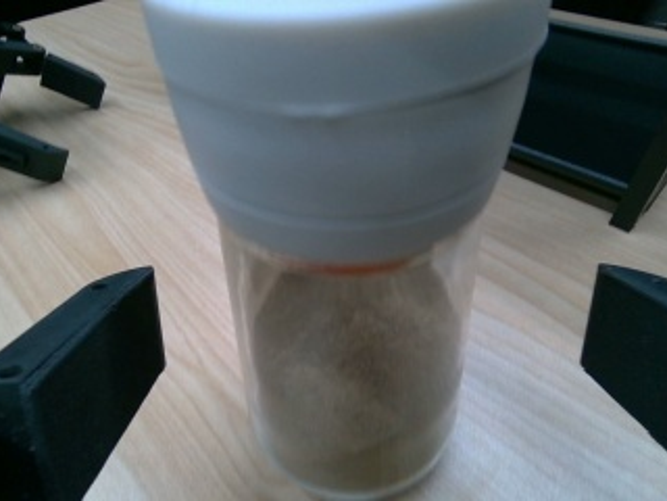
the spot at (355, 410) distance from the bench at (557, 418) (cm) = 6.9
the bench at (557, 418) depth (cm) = 12.1
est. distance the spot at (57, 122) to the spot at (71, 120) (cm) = 0.8
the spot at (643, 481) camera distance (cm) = 11.0
